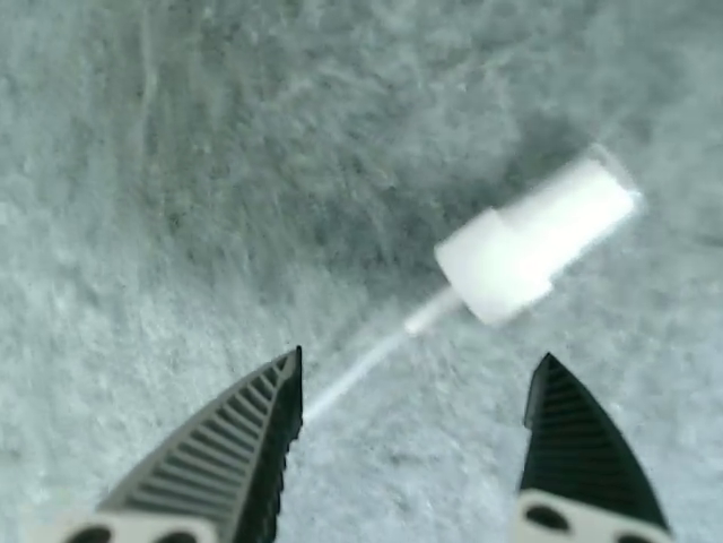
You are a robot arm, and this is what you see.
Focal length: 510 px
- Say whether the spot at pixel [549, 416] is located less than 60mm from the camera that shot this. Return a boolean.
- False
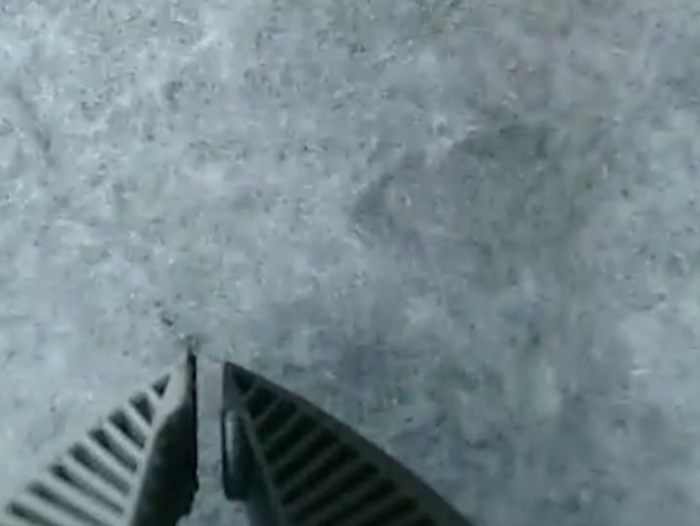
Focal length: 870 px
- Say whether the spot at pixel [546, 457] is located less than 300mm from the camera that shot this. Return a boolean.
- True
